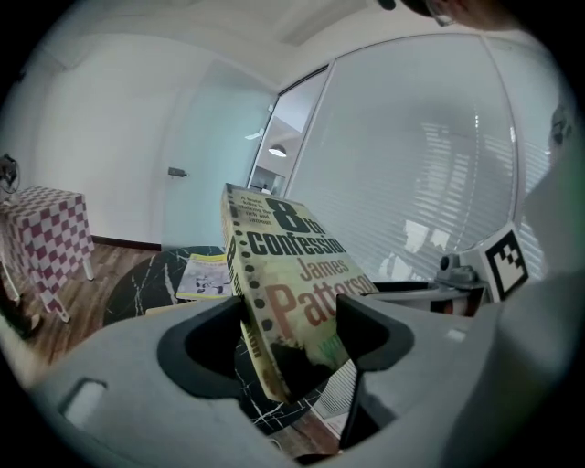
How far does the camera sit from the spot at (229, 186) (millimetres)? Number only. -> 170
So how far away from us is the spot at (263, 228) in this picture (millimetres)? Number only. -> 148
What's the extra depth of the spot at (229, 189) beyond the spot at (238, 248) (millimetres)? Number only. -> 46
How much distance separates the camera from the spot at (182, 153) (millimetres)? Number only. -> 785
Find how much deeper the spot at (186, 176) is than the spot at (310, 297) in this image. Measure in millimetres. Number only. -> 745
